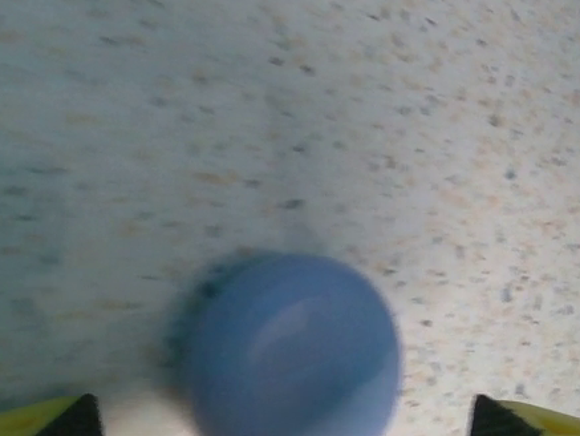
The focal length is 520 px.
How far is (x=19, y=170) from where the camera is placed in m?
0.090

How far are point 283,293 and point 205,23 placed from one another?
0.190ft

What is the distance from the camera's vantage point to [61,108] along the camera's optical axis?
9.4 centimetres

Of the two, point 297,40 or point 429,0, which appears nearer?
point 297,40

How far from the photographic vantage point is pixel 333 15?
12.5cm

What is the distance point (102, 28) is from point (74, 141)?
22 millimetres

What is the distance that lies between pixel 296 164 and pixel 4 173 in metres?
0.060

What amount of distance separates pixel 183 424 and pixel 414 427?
67 millimetres

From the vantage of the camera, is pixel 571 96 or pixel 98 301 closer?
pixel 98 301

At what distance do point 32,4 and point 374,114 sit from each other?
0.260ft

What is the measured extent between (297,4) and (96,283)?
0.076 metres

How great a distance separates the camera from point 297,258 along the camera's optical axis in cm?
10.9

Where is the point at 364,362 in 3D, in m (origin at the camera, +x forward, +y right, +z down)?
(0.107, 0.015, 0.030)

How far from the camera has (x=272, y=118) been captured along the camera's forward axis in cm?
11.7

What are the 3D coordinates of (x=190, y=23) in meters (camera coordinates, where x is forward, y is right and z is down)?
(0.107, -0.020, -0.040)

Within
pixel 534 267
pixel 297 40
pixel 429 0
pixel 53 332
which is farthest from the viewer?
pixel 534 267

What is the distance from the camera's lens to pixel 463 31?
0.487 ft

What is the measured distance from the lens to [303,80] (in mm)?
121

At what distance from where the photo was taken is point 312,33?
0.401ft

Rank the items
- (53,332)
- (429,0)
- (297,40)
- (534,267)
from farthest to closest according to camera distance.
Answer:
(534,267), (429,0), (297,40), (53,332)

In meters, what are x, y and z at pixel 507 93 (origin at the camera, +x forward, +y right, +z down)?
(0.158, 0.066, -0.037)

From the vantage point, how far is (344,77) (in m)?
0.127

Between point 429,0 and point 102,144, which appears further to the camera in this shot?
point 429,0
